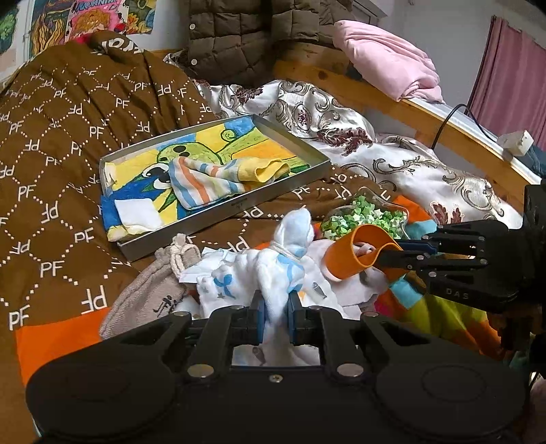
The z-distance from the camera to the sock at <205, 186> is thirty-seven centimetres.
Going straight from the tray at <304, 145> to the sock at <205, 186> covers twenty-one centimetres.
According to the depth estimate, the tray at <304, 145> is forty-seven centimetres from the camera.
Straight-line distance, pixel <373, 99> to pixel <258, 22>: forty-five centimetres.
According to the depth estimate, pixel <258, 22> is fifty-nine centimetres from the camera.
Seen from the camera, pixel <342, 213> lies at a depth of thirty-four centimetres.
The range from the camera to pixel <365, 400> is five centimetres.
